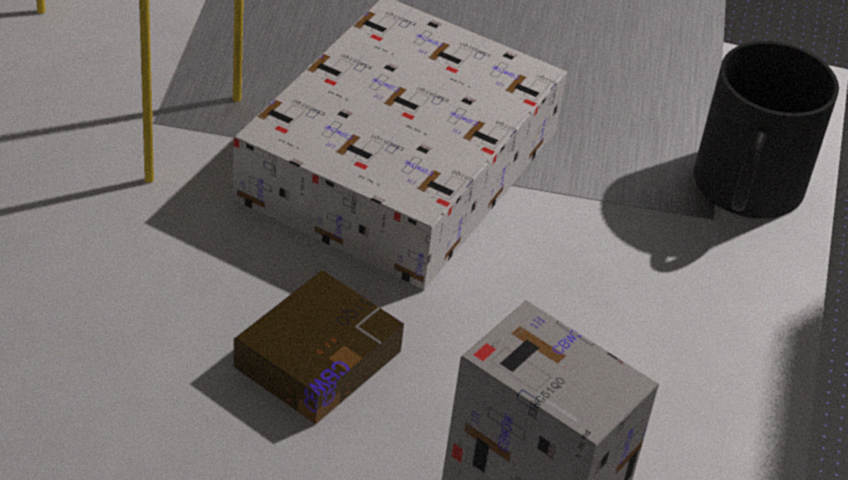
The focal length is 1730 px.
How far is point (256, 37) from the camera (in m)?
1.42
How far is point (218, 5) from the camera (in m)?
1.44
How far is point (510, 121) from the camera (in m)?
1.27
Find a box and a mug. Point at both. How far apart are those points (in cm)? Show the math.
Box: at (398, 139), depth ≈ 124.4 cm
Mug: at (758, 141), depth ≈ 123.8 cm
Gap in the image plane ≈ 25.8 cm
Depth gap = 124.4 − 123.8 = 0.6 cm
Total distance = √(gap in the image plane² + depth gap²) = √(25.8² + 0.6²) = 25.8 cm
